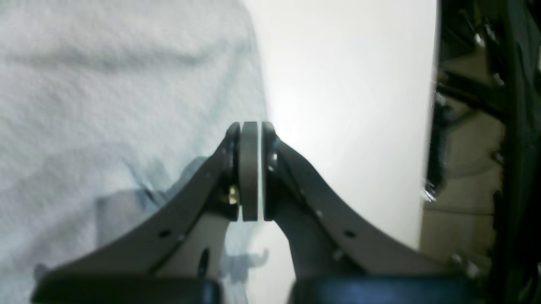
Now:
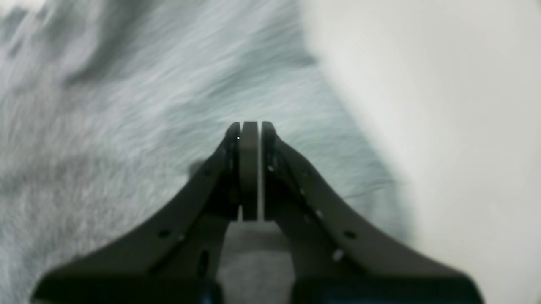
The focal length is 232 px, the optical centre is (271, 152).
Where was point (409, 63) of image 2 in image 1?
out of view
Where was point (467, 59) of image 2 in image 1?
out of view
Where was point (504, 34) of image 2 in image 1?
out of view
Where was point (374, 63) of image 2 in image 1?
out of view
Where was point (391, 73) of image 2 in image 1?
out of view
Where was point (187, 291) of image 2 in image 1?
on the gripper
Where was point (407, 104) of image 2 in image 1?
out of view
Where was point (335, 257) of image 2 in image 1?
on the gripper
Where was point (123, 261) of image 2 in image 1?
on the gripper
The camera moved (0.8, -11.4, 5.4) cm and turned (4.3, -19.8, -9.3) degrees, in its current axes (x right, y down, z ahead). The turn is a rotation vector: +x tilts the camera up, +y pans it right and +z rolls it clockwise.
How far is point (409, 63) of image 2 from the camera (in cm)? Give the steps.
Same point in image 1: out of view, so can't triangulate
Estimated depth ≈ 19.4 cm
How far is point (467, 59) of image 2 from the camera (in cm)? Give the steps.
Same point in image 1: out of view, so can't triangulate
Estimated depth ≈ 19.7 cm
